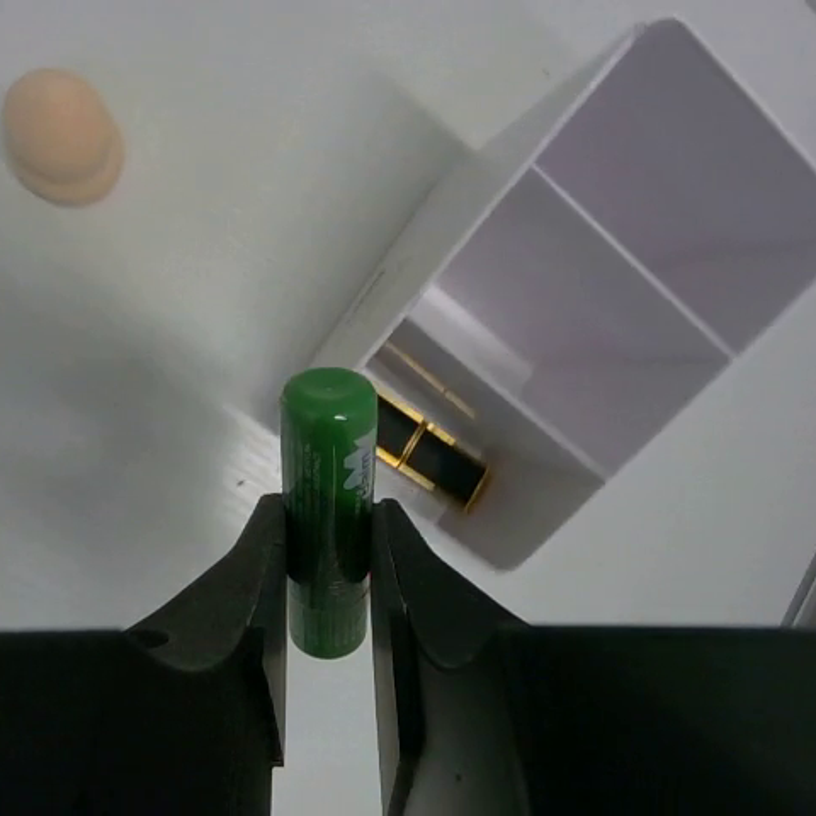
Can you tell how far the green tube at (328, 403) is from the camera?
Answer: Around 4.4 inches
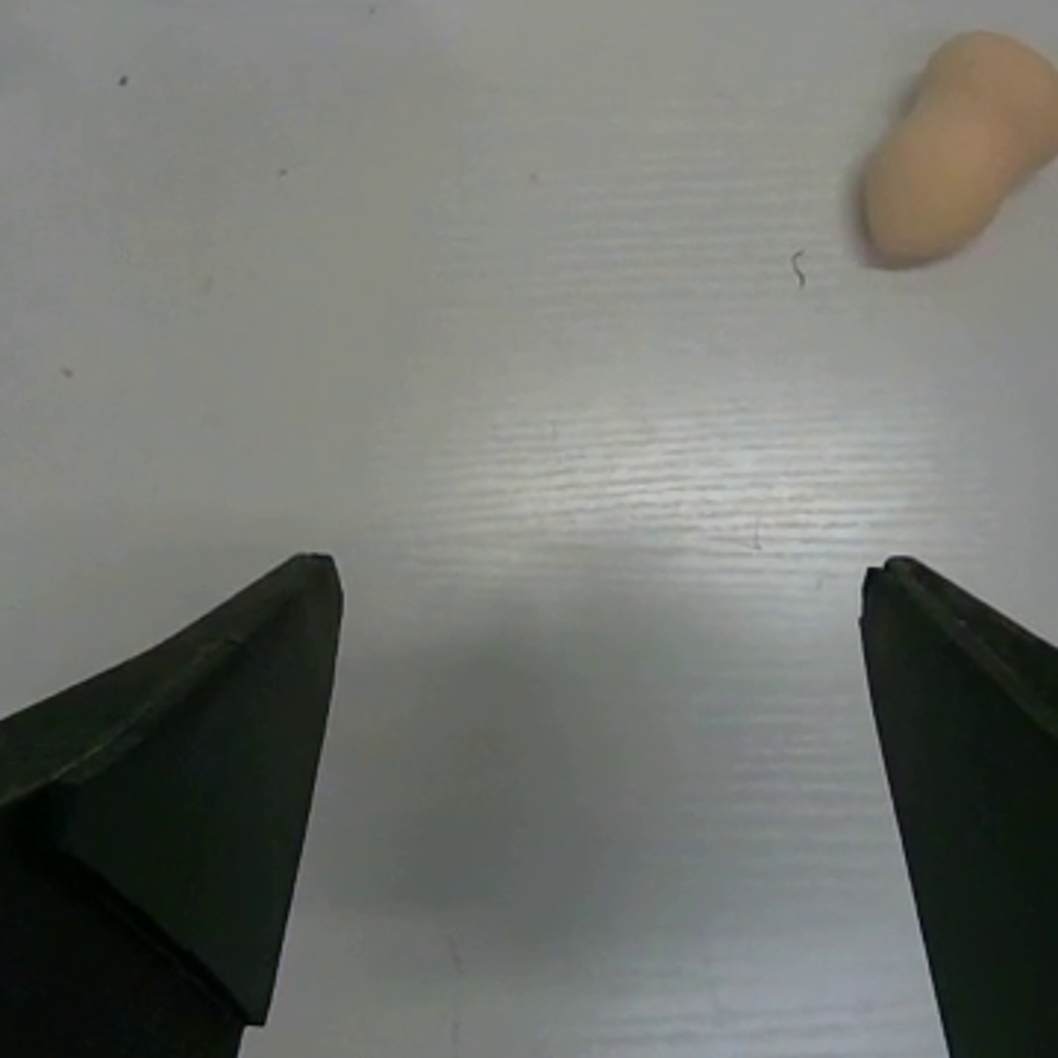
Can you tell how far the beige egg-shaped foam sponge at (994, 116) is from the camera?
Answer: Around 10.6 inches
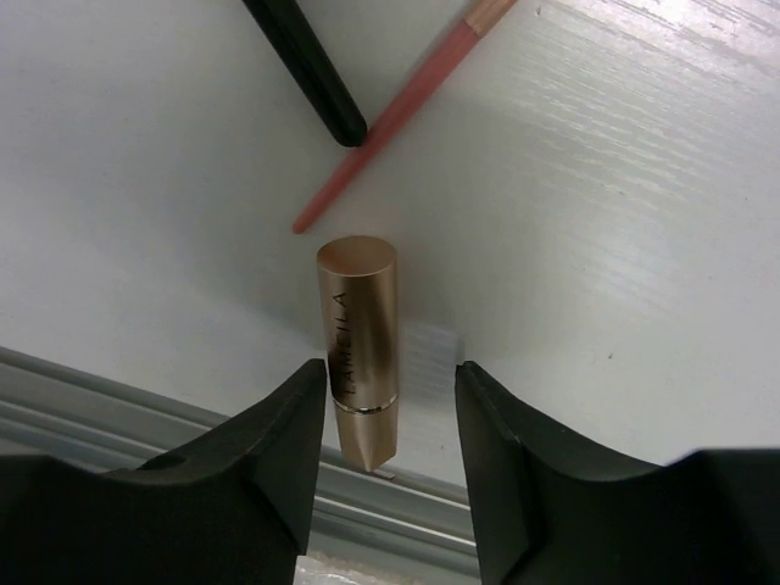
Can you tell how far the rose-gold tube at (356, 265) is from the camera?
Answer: Around 4.8 inches
